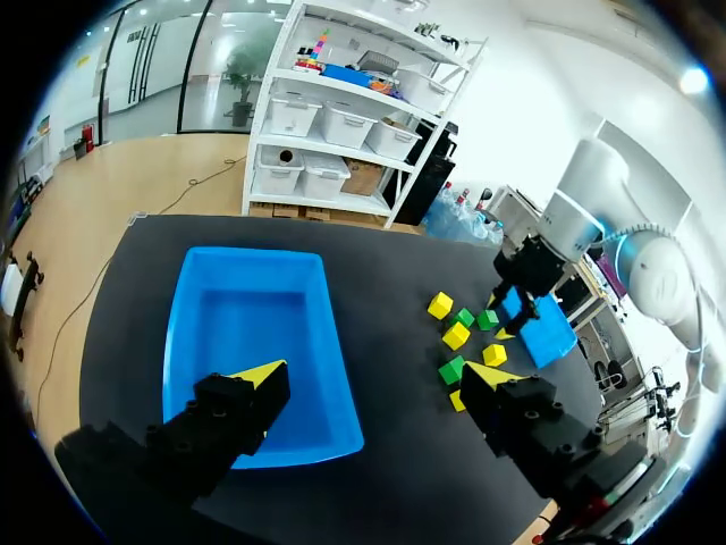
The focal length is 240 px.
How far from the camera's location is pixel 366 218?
75.66 inches

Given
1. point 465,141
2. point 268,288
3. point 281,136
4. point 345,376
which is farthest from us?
point 465,141

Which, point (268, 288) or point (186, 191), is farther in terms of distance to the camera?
point (186, 191)

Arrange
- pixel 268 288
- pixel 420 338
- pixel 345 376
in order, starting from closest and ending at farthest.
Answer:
pixel 345 376 → pixel 268 288 → pixel 420 338

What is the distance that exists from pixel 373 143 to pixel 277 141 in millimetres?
634

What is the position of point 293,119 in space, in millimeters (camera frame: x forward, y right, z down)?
(1078, -456, -890)

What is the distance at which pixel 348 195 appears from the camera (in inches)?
68.37

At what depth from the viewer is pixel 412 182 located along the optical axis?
1652 mm

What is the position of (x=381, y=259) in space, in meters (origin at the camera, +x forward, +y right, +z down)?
(0.450, 0.014, -0.034)

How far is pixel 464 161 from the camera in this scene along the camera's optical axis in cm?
222.5

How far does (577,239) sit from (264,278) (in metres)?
0.436

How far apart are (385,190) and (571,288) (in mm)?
1796

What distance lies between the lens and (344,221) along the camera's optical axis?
5.798 ft

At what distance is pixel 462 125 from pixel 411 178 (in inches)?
40.28

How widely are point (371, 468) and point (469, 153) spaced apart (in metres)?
2.683

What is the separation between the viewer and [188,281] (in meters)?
0.209

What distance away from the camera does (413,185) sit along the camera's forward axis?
5.870 ft

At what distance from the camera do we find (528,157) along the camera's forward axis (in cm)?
229.5

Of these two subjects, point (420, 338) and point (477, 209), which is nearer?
point (420, 338)

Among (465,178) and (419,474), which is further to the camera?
(465,178)

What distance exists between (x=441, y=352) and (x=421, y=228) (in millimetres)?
1940

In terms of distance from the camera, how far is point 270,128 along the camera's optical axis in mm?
1103

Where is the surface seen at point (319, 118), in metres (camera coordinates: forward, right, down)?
(1.303, -0.364, -1.055)
